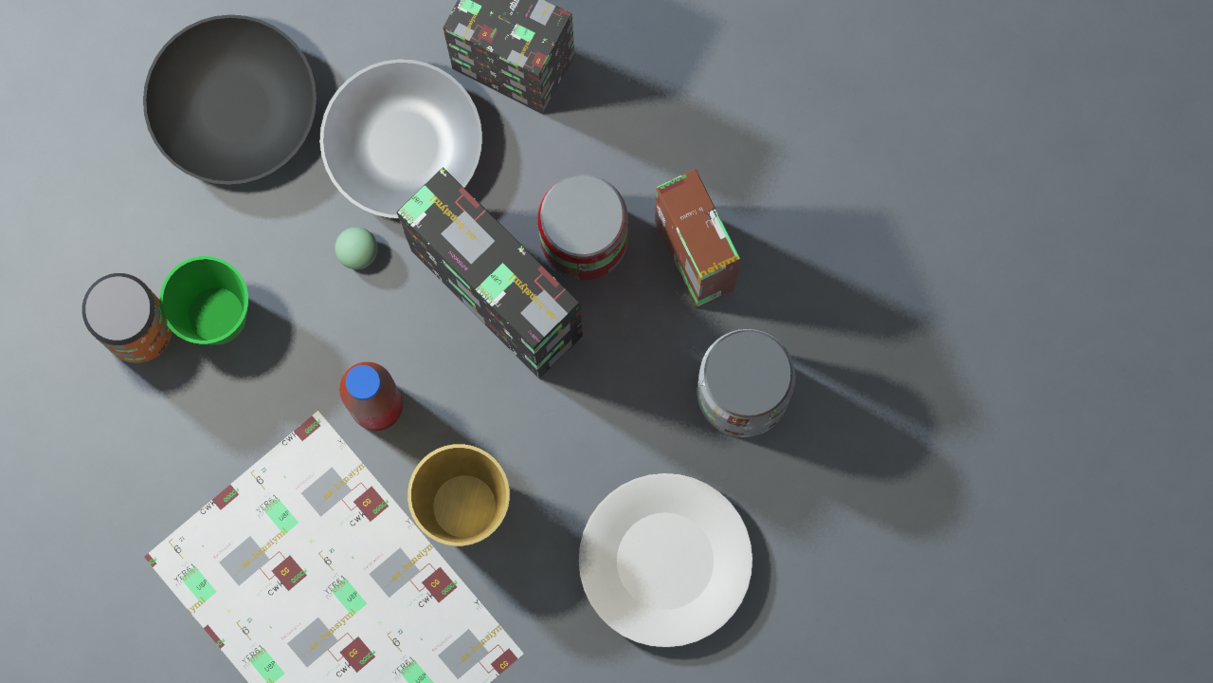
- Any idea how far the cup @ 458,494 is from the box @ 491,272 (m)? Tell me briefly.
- Roughly 0.26 metres in a straight line.
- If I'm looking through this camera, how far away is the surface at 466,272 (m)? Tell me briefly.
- The surface at 466,272 sits about 2.79 metres away.
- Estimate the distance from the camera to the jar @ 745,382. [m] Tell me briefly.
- 2.85 metres or so.
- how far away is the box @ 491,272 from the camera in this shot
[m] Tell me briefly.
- I'd estimate 2.79 metres.
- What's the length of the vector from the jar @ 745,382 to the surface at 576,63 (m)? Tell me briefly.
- About 0.38 metres apart.
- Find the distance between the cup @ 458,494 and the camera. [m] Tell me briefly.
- About 2.95 metres from the camera.
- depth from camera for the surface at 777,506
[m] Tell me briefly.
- That's 2.96 metres.
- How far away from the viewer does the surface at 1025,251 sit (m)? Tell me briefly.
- It's about 2.99 metres away.
